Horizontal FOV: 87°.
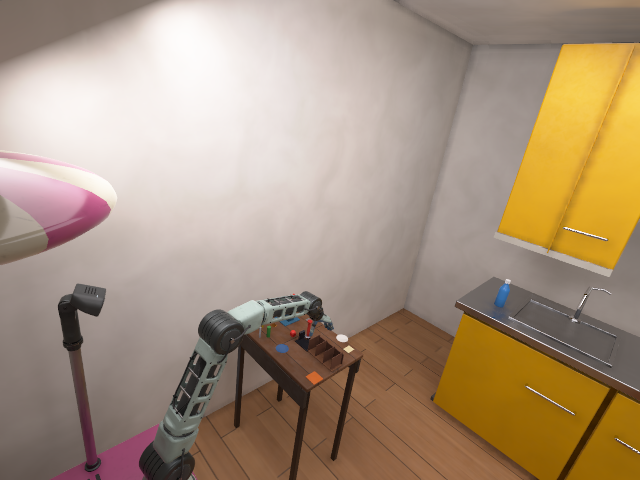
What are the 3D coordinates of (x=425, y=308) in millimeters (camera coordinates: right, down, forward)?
(1117, 725, 3581)

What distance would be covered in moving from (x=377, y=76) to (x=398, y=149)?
2.027ft

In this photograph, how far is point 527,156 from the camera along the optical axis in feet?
6.77

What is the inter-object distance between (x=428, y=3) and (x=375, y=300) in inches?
92.37

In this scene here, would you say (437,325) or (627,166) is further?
(437,325)

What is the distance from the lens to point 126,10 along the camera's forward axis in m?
1.19

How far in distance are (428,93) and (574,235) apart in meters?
1.45

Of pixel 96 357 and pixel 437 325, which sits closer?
pixel 96 357

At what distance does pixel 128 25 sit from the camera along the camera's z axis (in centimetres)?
120.4

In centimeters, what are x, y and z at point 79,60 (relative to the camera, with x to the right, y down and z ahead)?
(-81.5, -60.8, 114.7)

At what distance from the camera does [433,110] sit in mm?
2771

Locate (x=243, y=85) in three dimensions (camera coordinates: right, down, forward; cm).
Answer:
(-35.7, -72.0, 157.7)

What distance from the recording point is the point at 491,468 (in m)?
2.13

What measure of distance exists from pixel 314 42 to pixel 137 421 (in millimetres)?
2234

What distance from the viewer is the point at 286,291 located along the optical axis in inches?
90.84

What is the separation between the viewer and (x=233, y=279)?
1949mm

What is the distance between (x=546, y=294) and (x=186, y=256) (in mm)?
2746

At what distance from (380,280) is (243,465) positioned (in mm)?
1841

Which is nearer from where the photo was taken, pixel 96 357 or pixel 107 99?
pixel 107 99

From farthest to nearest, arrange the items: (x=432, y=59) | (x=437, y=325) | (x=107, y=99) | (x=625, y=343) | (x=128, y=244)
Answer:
(x=437, y=325), (x=432, y=59), (x=625, y=343), (x=128, y=244), (x=107, y=99)

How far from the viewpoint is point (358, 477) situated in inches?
77.23

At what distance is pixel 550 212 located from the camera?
2.03 meters

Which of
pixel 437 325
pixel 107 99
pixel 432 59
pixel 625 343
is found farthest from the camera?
pixel 437 325
